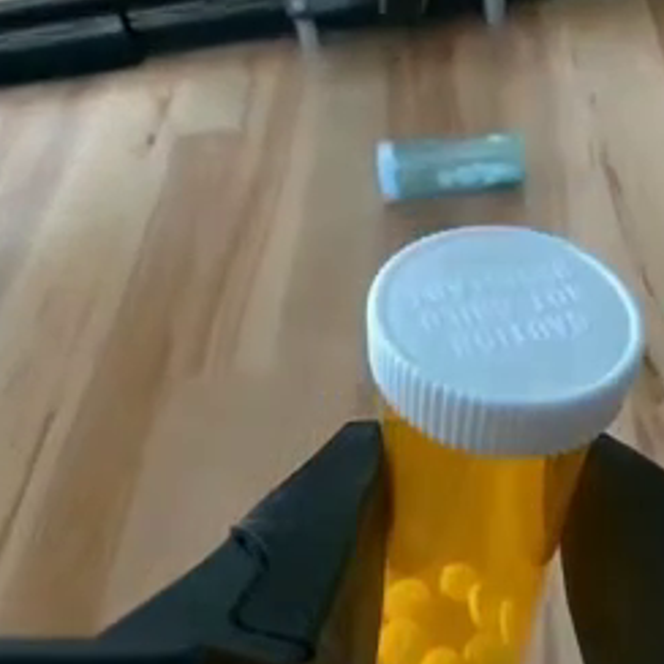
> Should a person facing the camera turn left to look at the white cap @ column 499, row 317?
Yes.
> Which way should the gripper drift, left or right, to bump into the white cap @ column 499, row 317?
Right.
